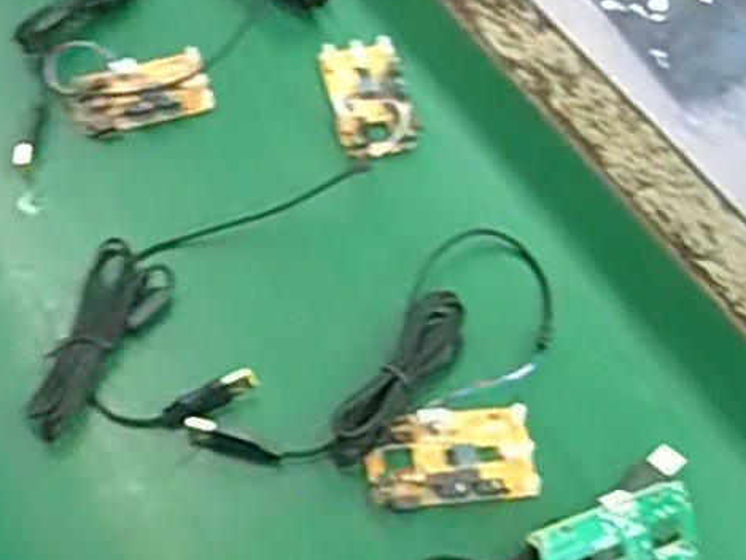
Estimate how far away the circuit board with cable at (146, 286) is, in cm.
52.7
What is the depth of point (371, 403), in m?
0.466
